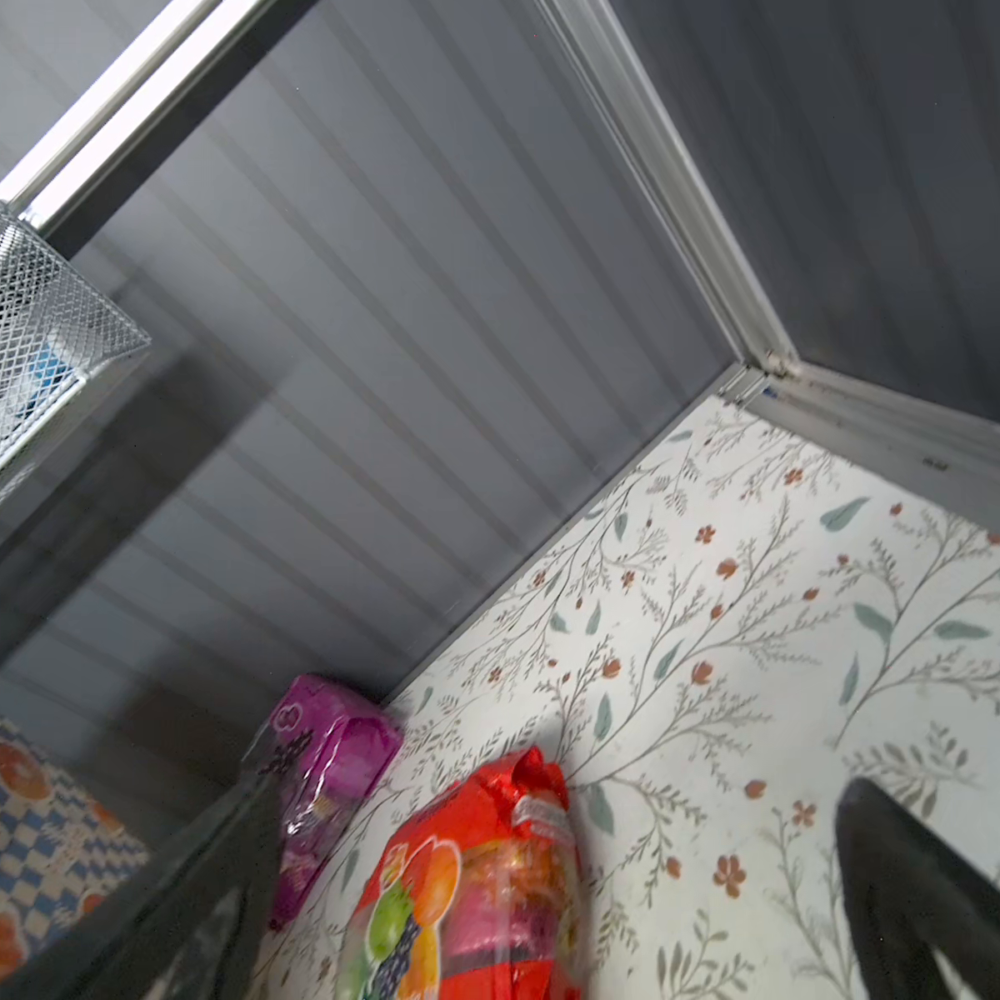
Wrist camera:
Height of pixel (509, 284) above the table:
19.3 cm.
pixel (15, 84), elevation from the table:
49.7 cm.
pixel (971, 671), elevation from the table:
0.0 cm.
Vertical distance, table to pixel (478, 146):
28.3 cm.
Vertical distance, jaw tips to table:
21.4 cm.
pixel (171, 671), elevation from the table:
16.2 cm.
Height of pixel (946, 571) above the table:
0.0 cm.
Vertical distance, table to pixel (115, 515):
28.6 cm.
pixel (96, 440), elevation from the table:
33.2 cm.
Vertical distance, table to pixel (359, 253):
29.1 cm.
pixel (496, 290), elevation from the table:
19.6 cm.
